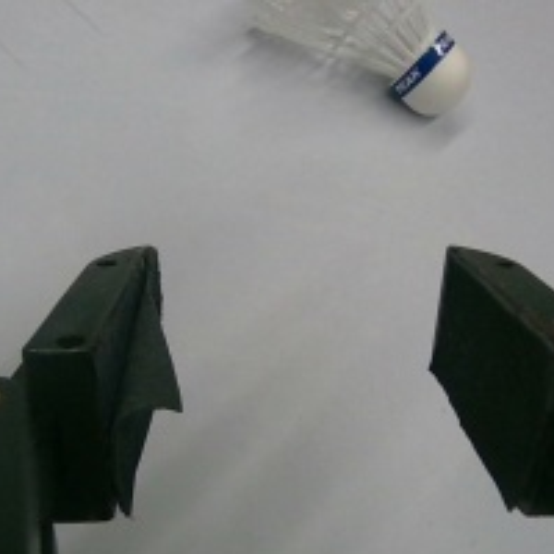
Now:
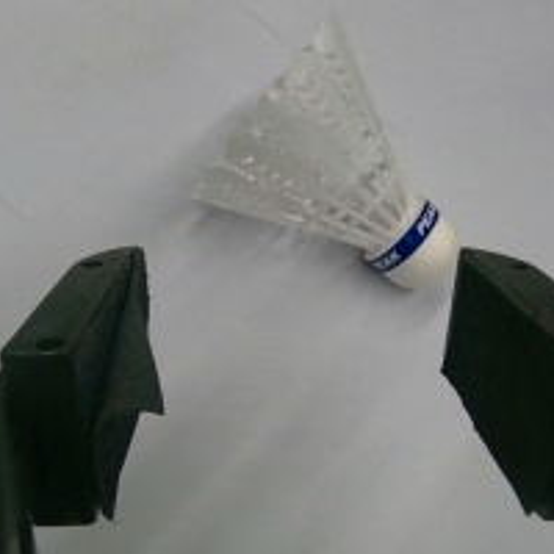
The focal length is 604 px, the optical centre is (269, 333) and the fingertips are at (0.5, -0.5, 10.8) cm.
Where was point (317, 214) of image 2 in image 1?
[349, 40]
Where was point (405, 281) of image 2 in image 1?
[425, 104]
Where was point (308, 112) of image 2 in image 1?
out of view
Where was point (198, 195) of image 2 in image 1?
[246, 28]
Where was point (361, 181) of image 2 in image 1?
[388, 9]
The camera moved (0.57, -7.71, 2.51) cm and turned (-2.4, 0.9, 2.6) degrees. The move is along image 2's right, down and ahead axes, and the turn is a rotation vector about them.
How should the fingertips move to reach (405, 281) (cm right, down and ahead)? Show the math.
Match in image 1: (425, 104)
Lens distortion: small
Without the rotation = (425, 104) rotated by (2.4, -0.9, -2.6) degrees = (406, 69)
Shift in y = 69 - 281 = -212 px
Pixels from centre = 69 - 333 = -264 px
Depth = (focal length * move down - pixels from centre * move ahead) / shift = (604 * (-7.71) - (-264) * 2.51) / (-212) = (-4656.84 - (-662.64)) / (-212) = -3994.2 / (-212) = 18.8 cm
Right of the camera = (x - centre x) * depth / focal length = (405 - 269) * 18.8 / 604 = 4.2 cm
Down from the camera = (y - centre y) * depth / focal length = (281 - 333) * 18.8 / 604 = -1.6 cm
From the fingertips = (right, down, depth) - fingertips = (4.2, -1.6, 18.8) - (0.5, -0.5, 10.8) = (3.7, -1.1, 8.0) cm
Between the fingers? no
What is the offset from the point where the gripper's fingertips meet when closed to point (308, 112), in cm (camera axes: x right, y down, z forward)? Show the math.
Match in image 1: out of view, so can't triangulate
Estimated depth ~ 14.9 cm
Right of the camera = (x - centre x) * depth / focal length = (308 - 269) * 14.9 / 604 = 1.0 cm
Down from the camera = (y - centre y) * depth / focal length = (112 - 333) * 14.9 / 604 = -5.5 cm
From the fingertips = (right, down, depth) - fingertips = (1.0, -5.5, 14.9) - (0.5, -0.5, 10.8) = (0.5, -5.0, 4.1) cm
Between the fingers? no
